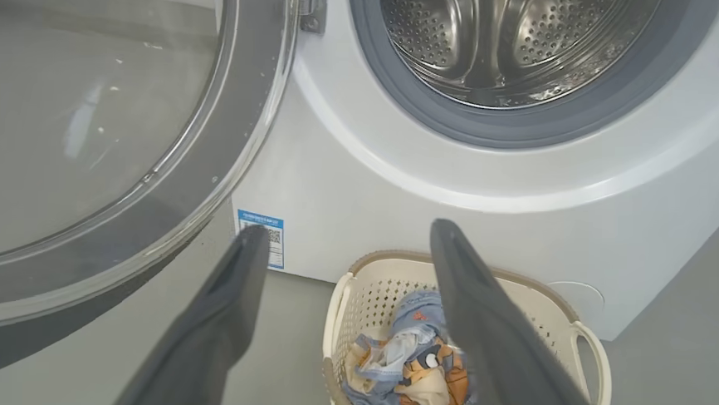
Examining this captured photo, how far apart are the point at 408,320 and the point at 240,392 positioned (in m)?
0.220

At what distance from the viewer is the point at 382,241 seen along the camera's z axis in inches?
21.86

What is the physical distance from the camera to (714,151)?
395 millimetres

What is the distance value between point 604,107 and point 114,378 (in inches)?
24.49

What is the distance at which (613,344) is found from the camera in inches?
24.98

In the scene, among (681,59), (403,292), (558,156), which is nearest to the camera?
(681,59)

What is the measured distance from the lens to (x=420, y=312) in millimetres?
524

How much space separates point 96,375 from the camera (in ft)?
1.673

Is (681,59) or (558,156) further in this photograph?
(558,156)

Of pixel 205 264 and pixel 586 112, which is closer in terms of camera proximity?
pixel 586 112

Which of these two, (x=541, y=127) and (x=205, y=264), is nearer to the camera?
(x=541, y=127)

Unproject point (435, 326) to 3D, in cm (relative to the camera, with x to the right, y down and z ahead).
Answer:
(8.9, 14.5, 50.3)

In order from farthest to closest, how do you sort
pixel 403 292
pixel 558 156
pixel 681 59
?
pixel 403 292
pixel 558 156
pixel 681 59

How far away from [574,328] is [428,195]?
226mm

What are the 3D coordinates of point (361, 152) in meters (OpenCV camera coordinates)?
(0.002, -0.057, 0.473)

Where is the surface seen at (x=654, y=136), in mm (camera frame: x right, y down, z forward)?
(300, -66, 411)

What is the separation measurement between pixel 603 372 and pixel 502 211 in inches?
7.51

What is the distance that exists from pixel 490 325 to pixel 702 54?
1.390ft

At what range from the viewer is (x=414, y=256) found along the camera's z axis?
0.541 m

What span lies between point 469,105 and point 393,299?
0.281 m

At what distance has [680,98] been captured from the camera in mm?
383

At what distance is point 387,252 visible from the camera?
538 millimetres

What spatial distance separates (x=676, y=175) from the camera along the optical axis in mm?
420
